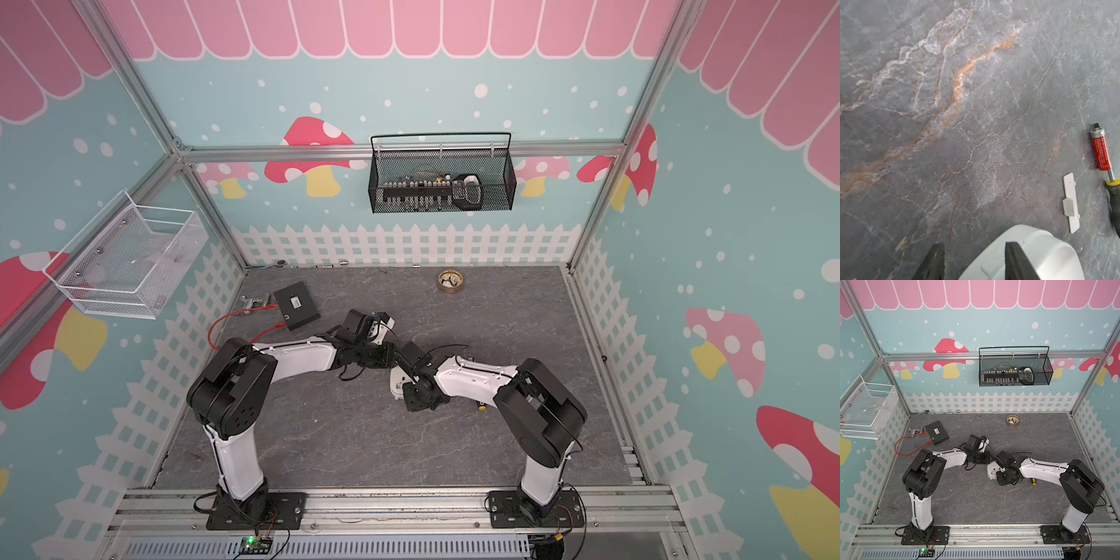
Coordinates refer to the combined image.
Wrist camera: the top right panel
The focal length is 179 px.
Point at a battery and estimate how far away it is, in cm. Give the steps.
Location: (1101, 149)
Edge pixels: (1096, 128), (1105, 170)
Apparent size = √((1105 - 1096)² + (170 - 128)²) = 43 px
True size ≈ 5.0 cm
Distance from the camera = focal length × true size / apparent size = 179 × 5.0 / 43 = 20.8 cm
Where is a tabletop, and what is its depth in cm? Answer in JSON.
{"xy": [852, 178], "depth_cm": 8.5}
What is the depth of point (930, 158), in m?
0.106
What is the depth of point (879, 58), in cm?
9.3
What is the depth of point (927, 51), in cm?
10.7
